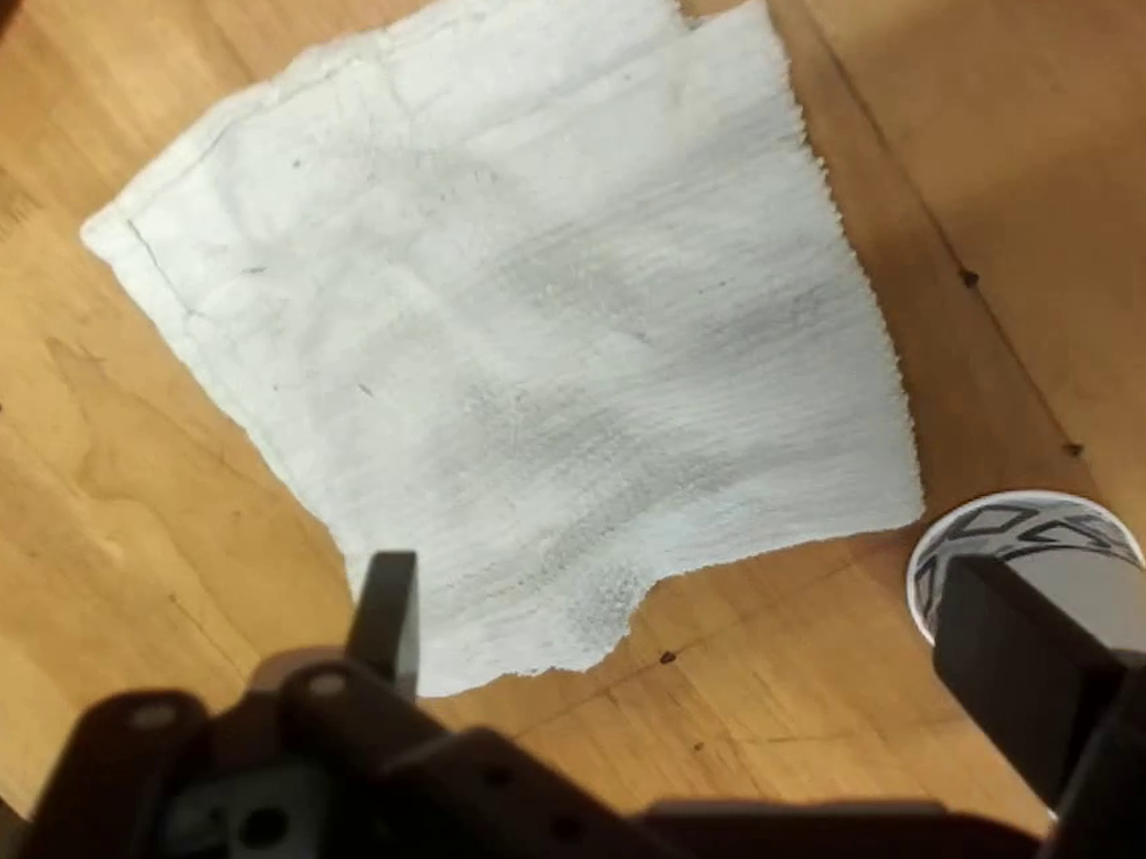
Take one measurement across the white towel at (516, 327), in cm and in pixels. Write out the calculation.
Actual span ≈ 21.2 cm
Edges: (256, 446), (826, 188)
Span in pixels = √((826 - 256)² + (446 - 188)²) = 626 px
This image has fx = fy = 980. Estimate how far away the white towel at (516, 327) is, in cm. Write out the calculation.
Depth = focal length × actual span / span in pixels = 980 × 21.2 / 626 = 33.2 cm
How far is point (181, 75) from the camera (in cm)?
31.0
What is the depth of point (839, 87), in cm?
28.4
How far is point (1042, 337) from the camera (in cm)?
30.3
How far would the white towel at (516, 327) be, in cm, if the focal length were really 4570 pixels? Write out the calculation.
Depth = focal length × actual span / span in pixels = 4570 × 21.2 / 626 = 154.8 cm
